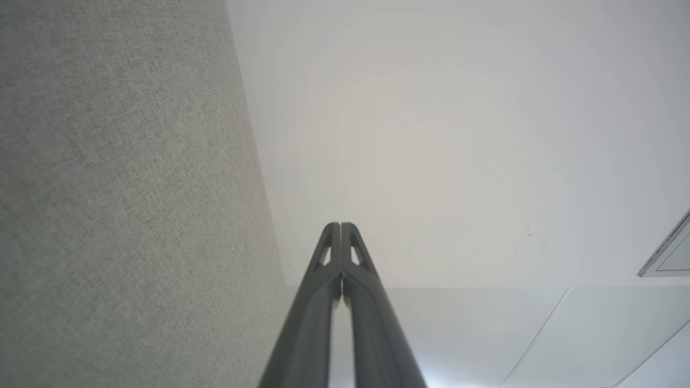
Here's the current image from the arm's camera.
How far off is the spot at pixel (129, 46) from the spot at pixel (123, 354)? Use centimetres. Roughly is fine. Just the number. 19
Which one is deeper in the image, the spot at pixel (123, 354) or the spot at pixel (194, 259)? spot at pixel (194, 259)
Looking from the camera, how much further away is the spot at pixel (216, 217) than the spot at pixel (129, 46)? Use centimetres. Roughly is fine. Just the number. 10
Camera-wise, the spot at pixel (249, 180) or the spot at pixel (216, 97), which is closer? spot at pixel (216, 97)
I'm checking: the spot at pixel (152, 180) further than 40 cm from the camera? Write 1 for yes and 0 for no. 0
